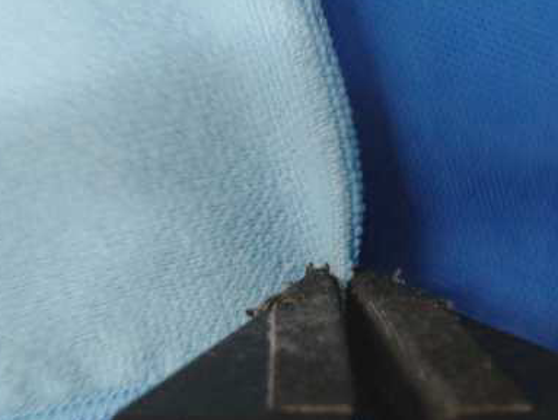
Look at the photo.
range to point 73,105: 6.9 inches
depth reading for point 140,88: 6.8 inches
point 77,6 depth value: 6.9 inches
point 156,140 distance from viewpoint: 6.8 inches
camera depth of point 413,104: 6.6 inches
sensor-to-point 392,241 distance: 6.8 inches
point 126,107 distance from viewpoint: 6.9 inches
